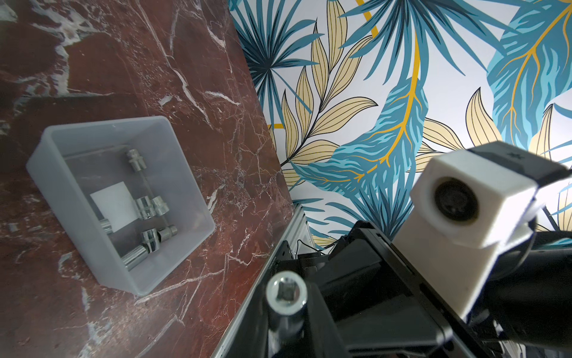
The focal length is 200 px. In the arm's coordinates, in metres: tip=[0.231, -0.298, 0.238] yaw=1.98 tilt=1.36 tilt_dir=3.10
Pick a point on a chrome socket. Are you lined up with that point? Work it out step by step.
Chrome socket: at (286, 292)
Where the gripper would land, going straight down: (57, 308)
Offset right in the image ≈ -0.013 m (as if seen from straight overhead; perspective puts the point's pixel right of the landing spot)
Offset up in the image ≈ -0.002 m
Image right, in the arm's axes = (cos(yaw), sin(yaw)) = (cos(1.98), sin(1.98)) = (-0.398, 0.917)
Image up, in the arm's axes = (-sin(yaw), cos(yaw)) = (-0.917, -0.398)
Move = offset right × image right + offset up × image up = -0.013 × (-0.398, 0.917) + (-0.002) × (-0.917, -0.398) = (0.007, -0.011) m
Target = tip + move = (0.231, -0.298) + (0.007, -0.011) = (0.238, -0.309) m
Distance to move = √(0.007² + (-0.011)²) = 0.013 m
Lined up (within 0.02 m)? 0.013 < 0.02, so yes
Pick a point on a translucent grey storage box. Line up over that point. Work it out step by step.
Translucent grey storage box: at (182, 173)
Where the gripper would land, going straight down: (57, 308)
Offset right in the image ≈ 0.030 m
Offset up in the image ≈ 0.136 m
Image right, in the arm's axes = (cos(yaw), sin(yaw)) = (cos(1.98), sin(1.98)) = (-0.398, 0.917)
Image up, in the arm's axes = (-sin(yaw), cos(yaw)) = (-0.917, -0.398)
Move = offset right × image right + offset up × image up = 0.030 × (-0.398, 0.917) + 0.136 × (-0.917, -0.398) = (-0.137, -0.027) m
Target = tip + move = (0.231, -0.298) + (-0.137, -0.027) = (0.094, -0.325) m
Distance to move = √((-0.137)² + (-0.027)²) = 0.140 m
Lined up before the move (within 0.02 m)? 0.140 ≥ 0.02, so no
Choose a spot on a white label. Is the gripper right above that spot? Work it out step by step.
White label: at (113, 199)
Where the gripper would land, going straight down: (57, 308)
Offset right in the image ≈ -0.003 m
Offset up in the image ≈ 0.099 m
Image right, in the arm's axes = (cos(yaw), sin(yaw)) = (cos(1.98), sin(1.98)) = (-0.398, 0.917)
Image up, in the arm's axes = (-sin(yaw), cos(yaw)) = (-0.917, -0.398)
Move = offset right × image right + offset up × image up = -0.003 × (-0.398, 0.917) + 0.099 × (-0.917, -0.398) = (-0.090, -0.042) m
Target = tip + move = (0.231, -0.298) + (-0.090, -0.042) = (0.141, -0.340) m
Distance to move = √((-0.090)² + (-0.042)²) = 0.099 m
Lined up (within 0.02 m)? 0.099 ≥ 0.02, so no
